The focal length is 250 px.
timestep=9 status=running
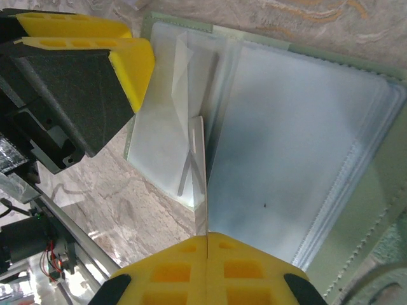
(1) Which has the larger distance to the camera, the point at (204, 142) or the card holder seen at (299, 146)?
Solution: The point at (204, 142).
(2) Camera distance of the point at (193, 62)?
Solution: 0.138 m.
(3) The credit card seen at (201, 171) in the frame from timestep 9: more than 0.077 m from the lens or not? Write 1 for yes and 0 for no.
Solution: 1
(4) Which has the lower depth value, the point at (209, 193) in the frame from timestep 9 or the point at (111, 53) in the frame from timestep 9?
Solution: The point at (111, 53) in the frame from timestep 9.
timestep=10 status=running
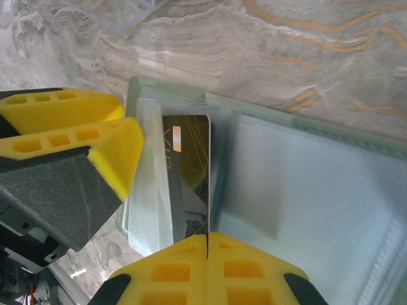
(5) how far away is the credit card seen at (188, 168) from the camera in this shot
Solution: 0.106 m.
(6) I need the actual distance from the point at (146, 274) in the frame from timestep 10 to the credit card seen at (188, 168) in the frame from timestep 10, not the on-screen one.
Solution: 0.049 m.
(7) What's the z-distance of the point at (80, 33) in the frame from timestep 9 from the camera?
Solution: 0.152 m.
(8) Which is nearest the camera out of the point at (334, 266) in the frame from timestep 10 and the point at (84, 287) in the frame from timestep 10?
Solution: The point at (334, 266) in the frame from timestep 10.
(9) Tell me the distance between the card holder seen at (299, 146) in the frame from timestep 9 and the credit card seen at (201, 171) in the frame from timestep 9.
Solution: 0.053 m.
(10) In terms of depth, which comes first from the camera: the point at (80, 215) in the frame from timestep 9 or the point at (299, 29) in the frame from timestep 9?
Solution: The point at (299, 29) in the frame from timestep 9.
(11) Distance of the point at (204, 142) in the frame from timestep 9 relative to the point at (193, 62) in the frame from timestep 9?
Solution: 0.045 m.
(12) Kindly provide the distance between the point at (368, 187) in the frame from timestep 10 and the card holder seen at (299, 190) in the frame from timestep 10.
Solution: 0.023 m.
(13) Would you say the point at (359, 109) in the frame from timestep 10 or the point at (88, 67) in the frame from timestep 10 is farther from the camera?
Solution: The point at (88, 67) in the frame from timestep 10.
